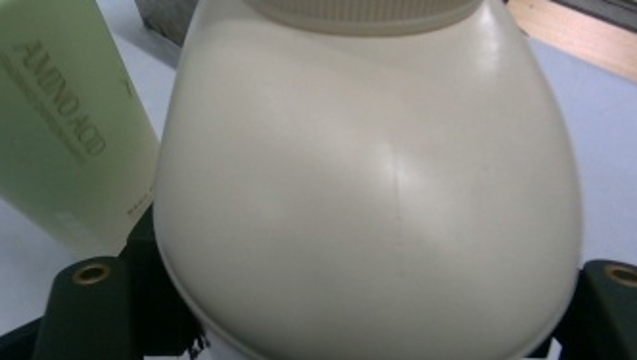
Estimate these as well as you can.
Input: How far away from the viewer does the spot at (106, 219) sit? (Unit: mm) Reply in plain English.
Output: I'd say 198 mm.
Input: How far away from the viewer does the spot at (628, 43) sit? (Unit: mm) Reply in plain English.
Output: I'd say 409 mm.
Input: How far away from the viewer does the spot at (315, 127) sit? (Unit: mm) Reply in plain English.
Output: I'd say 63 mm.
Input: How far away from the viewer does the spot at (100, 39) sit? (Unit: mm) Reply in plain English.
Output: I'd say 145 mm.
Input: How far away from the viewer does the spot at (75, 280) sit? (Unit: mm) Reply in plain English.
Output: I'd say 68 mm.
